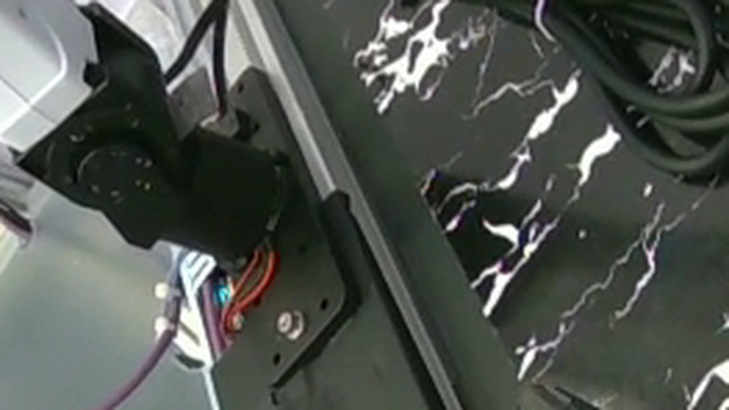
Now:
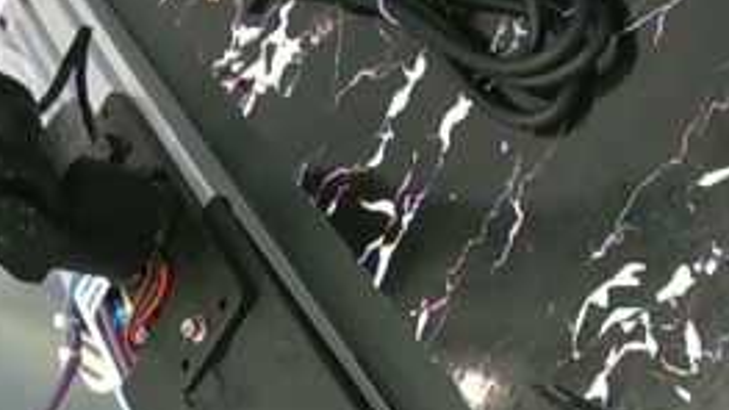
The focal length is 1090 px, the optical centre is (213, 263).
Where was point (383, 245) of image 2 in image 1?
[500, 272]
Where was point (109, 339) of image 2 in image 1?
[207, 318]
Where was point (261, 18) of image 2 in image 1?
[413, 12]
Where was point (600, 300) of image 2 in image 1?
[724, 375]
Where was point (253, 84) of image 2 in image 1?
[393, 81]
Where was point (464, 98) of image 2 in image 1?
[612, 130]
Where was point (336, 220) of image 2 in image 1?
[455, 237]
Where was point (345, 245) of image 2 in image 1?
[459, 265]
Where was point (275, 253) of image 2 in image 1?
[387, 261]
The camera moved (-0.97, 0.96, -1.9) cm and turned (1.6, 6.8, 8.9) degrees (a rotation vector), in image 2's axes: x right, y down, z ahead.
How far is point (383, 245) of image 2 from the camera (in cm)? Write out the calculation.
In image 1: (500, 272)
Lens distortion: small
With the camera's turn undone = (500, 272) rotated by (-1.6, -6.8, -8.9) degrees = (366, 268)
Disparity in y = 268 − 245 = 23 px
Pixels from centre = 268 − 263 = 5 px
Depth = (focal length × move down − pixels from centre × move ahead) ÷ disparity = (1090 × 0.96 − 5 × (-1.9)) ÷ 23 = (1046.4 − (-9.5)) ÷ 23 = 1055.9 ÷ 23 = 45.9 cm
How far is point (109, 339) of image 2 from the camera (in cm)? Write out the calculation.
In image 1: (207, 318)
Lens distortion: small
With the camera's turn undone = (207, 318) rotated by (-1.6, -6.8, -8.9) degrees = (88, 359)
Disparity in x = 88 − 109 = -21 px
Pixels from centre = 88 − 213 = -125 px
Depth = (focal length × move right − pixels from centre × move ahead) ÷ disparity = (1090 × (-0.97) − (-125) × (-1.9)) ÷ (-21) = (-1057.3 − 237.5) ÷ (-21) = -1294.8 ÷ (-21) = 61.7 cm
